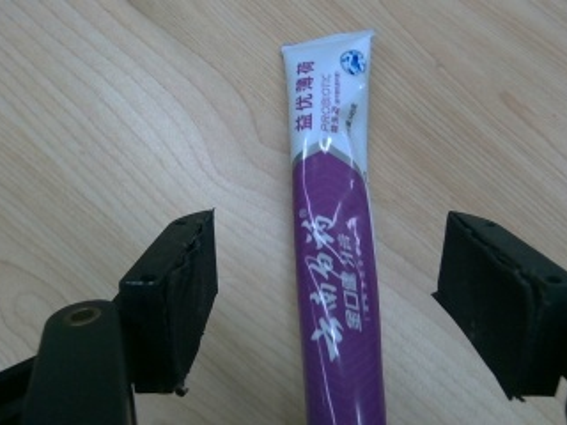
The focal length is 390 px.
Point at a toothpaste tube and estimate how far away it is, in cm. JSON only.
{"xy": [328, 62], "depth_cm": 17.6}
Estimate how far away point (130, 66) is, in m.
0.19
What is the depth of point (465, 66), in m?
0.20
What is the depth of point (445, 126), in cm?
19.4
